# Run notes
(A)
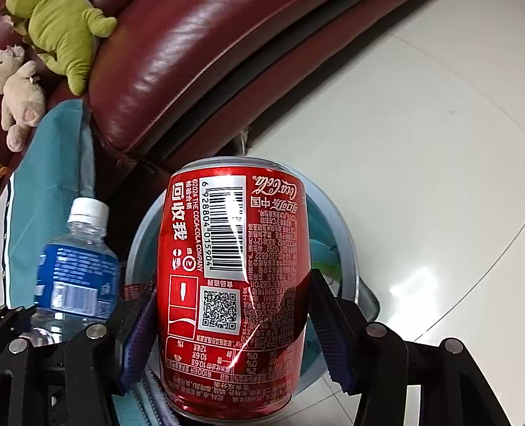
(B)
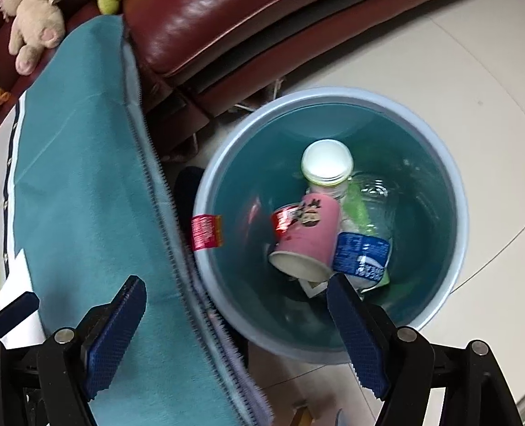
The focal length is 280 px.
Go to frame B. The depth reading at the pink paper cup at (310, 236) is 289 mm.
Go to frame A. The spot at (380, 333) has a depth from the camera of 76 mm.
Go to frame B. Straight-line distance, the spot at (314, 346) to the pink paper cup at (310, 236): 117 mm.
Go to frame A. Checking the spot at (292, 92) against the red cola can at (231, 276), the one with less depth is the red cola can at (231, 276).
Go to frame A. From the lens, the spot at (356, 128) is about 686 mm away.
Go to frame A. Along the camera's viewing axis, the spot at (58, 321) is 134 mm out.
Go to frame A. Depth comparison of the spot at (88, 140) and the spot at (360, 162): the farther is the spot at (360, 162).
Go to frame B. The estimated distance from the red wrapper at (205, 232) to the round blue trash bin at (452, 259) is 208 mm.
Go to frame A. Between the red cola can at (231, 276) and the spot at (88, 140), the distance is 470 mm.
